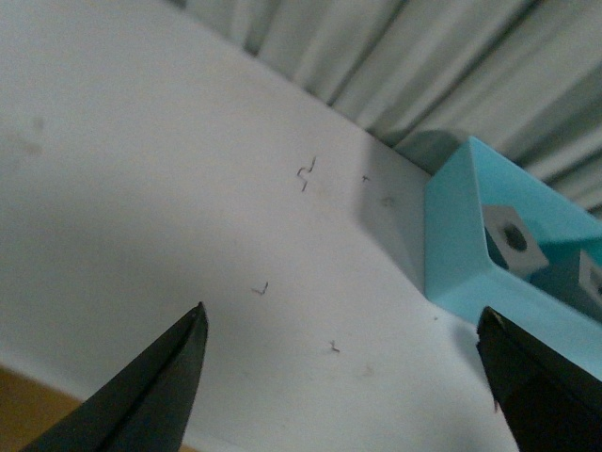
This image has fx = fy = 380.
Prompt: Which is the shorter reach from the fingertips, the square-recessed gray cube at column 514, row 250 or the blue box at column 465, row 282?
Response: The blue box

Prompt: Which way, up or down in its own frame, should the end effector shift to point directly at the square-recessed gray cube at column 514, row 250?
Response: Down

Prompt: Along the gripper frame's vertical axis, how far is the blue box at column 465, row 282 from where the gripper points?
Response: Down by 185 mm

